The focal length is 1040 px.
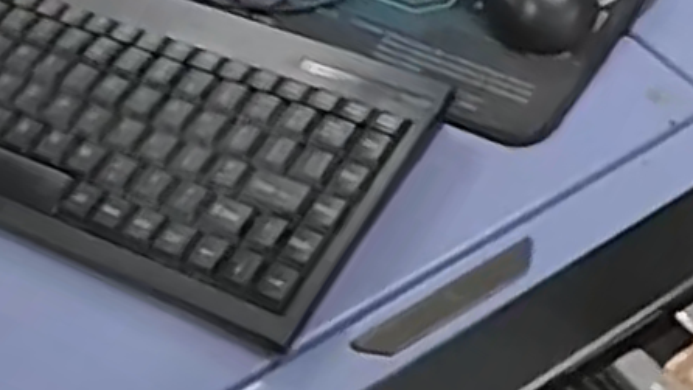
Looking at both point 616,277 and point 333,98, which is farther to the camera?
point 333,98

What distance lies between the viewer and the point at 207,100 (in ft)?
1.572

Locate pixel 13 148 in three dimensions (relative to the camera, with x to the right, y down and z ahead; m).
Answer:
(-0.153, -0.022, 0.488)

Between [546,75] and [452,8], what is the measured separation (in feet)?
0.225

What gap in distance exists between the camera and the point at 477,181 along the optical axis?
0.456 metres

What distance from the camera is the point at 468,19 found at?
529 mm

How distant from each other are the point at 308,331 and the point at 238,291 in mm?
32

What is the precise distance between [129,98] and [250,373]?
0.489 feet

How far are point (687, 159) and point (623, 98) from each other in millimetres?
45

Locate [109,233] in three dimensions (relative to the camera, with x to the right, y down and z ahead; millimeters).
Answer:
(-100, 16, 448)

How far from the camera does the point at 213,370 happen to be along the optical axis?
41.8 cm

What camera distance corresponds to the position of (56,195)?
1.527 feet

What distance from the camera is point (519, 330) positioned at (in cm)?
41.2

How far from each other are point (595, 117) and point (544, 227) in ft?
0.224

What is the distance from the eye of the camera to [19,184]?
46.7 cm

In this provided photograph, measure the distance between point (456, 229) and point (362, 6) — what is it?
0.160 m

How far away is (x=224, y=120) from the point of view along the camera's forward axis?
0.469m

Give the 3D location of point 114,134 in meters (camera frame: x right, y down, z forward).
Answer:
(-0.104, -0.028, 0.476)

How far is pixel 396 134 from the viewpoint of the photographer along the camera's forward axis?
44.8 cm
